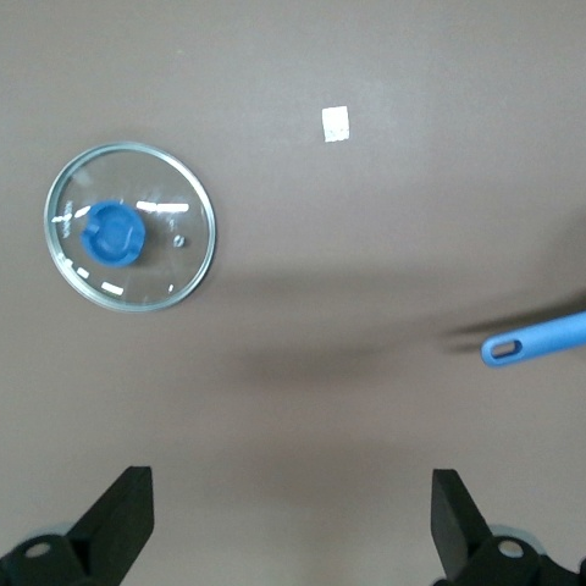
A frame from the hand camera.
The blue knob located at (114,235) is approximately five centimetres in width.
The Euclidean distance from the small white tag located at (333,116) to the blue knob located at (114,235) measures twenty-four centimetres.
